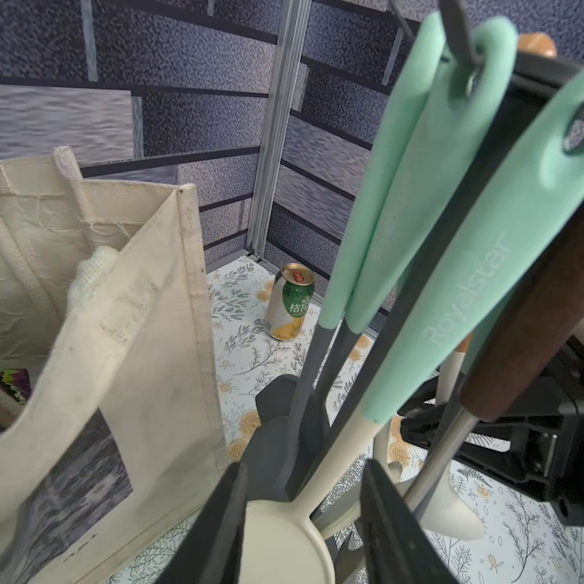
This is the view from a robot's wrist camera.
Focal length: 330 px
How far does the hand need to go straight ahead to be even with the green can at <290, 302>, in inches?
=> Roughly 15.2 inches.
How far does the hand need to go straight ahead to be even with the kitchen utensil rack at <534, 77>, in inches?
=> Roughly 1.4 inches.
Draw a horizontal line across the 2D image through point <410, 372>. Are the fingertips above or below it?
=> In the 2D image, the fingertips are below point <410, 372>.
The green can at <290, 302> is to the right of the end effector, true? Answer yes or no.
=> No
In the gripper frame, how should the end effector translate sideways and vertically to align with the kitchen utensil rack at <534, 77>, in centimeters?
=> Move 5.9 centimeters to the right and 9.6 centimeters up.
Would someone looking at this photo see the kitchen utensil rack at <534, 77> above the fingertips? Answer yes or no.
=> Yes.
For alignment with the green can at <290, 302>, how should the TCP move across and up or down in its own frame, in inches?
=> Aligning the claw with the green can at <290, 302> in gripper coordinates takes 0.5 inches to the left and 6.3 inches down.
